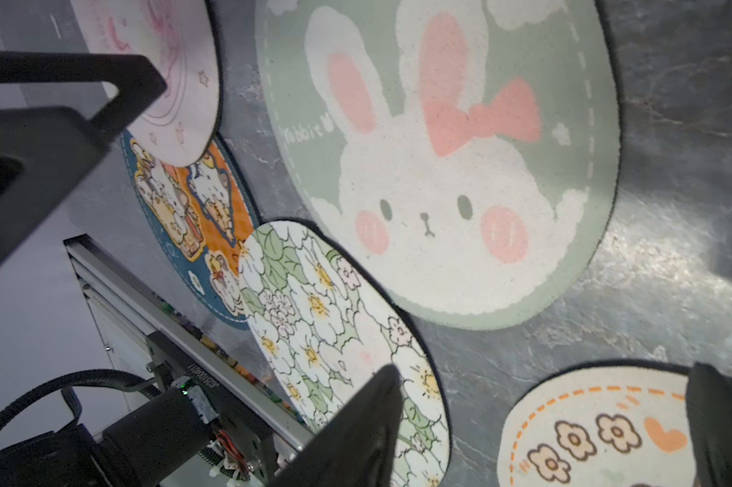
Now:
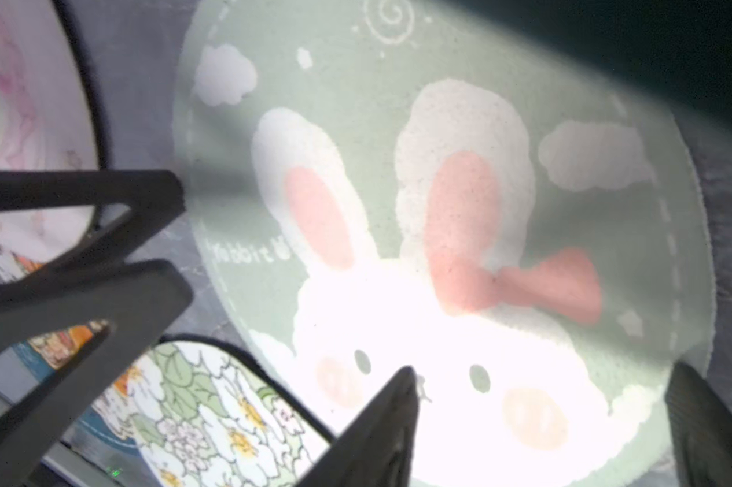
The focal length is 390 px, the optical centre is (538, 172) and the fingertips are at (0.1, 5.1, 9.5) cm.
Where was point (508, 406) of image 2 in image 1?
[485, 227]
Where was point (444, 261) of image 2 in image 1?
[434, 109]
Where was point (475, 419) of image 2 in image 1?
[464, 244]
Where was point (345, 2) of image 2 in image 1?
out of view
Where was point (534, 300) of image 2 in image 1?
[495, 129]
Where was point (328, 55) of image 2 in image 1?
out of view
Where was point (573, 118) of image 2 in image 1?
out of view
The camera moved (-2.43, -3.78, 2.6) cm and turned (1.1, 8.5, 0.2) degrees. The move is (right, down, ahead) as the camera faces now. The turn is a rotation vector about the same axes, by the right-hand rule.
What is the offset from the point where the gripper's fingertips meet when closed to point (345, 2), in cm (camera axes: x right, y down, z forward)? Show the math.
In image 1: out of view, so can't triangulate
Depth ~ 9.6 cm
Right of the camera ~ -4.8 cm
Down from the camera ~ -3.9 cm
Offset = (right, down, depth) - fingertips = (-4.8, -3.9, 9.6) - (0.1, 5.1, 9.5) = (-4.9, -9.0, 0.1) cm
Between the fingers? no
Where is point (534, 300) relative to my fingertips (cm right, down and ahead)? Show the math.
In image 1: (495, 129)
Lens distortion: small, but non-square pixels can throw off triangulation
Depth ~ 10.2 cm
Right of the camera ~ -0.1 cm
Down from the camera ~ 3.1 cm
Offset = (right, down, depth) - fingertips = (-0.1, 3.1, 10.2) - (0.1, 5.1, 9.5) = (-0.2, -2.0, 0.7) cm
Between the fingers? maybe
